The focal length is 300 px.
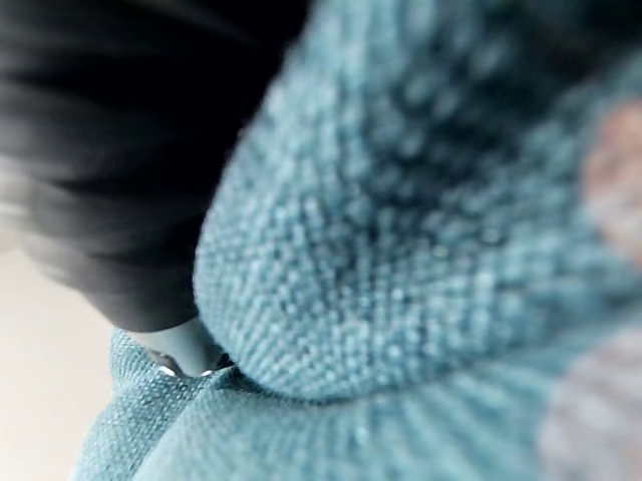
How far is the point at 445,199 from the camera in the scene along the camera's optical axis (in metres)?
0.05

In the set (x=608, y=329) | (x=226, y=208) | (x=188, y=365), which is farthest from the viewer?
(x=188, y=365)

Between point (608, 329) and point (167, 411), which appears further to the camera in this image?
point (167, 411)

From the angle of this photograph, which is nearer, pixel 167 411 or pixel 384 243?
pixel 384 243

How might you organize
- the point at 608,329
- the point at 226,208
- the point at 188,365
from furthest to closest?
the point at 188,365 → the point at 226,208 → the point at 608,329

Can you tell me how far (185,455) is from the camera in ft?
0.21

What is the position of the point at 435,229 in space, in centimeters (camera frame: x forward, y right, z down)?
(4.8, 1.9, -0.4)

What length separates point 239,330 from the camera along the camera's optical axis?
6.3 centimetres

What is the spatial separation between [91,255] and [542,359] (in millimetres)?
79

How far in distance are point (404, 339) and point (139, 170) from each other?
0.05 meters

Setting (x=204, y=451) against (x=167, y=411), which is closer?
(x=204, y=451)

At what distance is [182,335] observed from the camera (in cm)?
7.7

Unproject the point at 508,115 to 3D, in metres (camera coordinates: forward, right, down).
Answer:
(0.041, 0.026, -0.018)

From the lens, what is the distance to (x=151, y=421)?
8.4cm

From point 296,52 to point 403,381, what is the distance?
52mm

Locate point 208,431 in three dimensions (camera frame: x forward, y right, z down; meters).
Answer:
(0.066, -0.023, 0.039)

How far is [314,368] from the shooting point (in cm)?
5.9

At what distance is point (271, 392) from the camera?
6.7 centimetres

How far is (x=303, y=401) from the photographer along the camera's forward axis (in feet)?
0.21

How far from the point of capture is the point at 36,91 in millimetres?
34

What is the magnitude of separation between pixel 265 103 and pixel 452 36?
25mm

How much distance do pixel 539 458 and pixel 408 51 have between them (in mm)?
51
